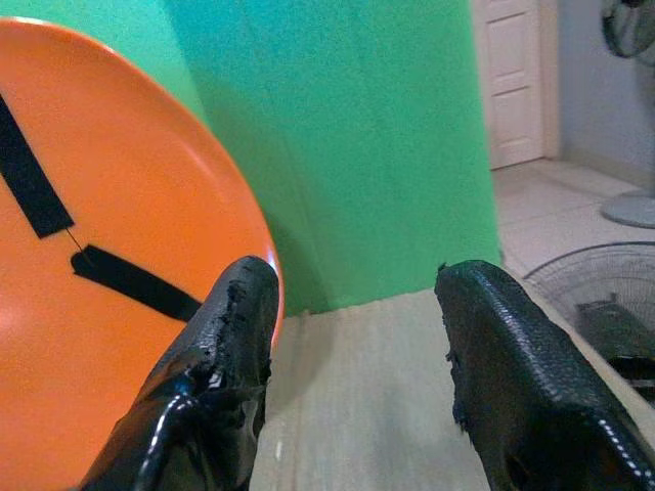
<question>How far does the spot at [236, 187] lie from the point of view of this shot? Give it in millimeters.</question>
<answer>260 millimeters</answer>
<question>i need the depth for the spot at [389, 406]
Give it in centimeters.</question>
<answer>29.9 centimeters</answer>
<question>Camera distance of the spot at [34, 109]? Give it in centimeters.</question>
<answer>22.1 centimeters</answer>
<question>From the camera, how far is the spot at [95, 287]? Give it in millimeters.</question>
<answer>227 millimeters</answer>
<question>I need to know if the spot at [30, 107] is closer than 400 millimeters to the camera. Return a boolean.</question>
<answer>true</answer>
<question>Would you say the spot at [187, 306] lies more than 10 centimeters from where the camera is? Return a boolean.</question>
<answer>true</answer>
